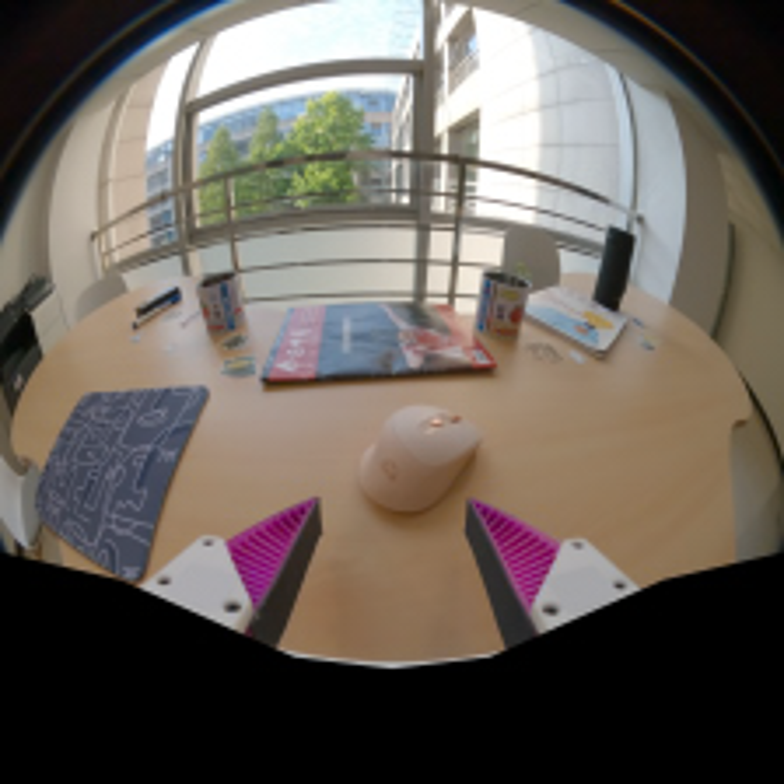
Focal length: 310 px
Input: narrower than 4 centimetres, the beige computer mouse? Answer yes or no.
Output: no
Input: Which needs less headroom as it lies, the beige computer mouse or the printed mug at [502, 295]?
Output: beige computer mouse
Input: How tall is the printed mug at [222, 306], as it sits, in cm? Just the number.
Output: 8.2
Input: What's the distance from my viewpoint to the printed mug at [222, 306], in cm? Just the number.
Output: 40.8
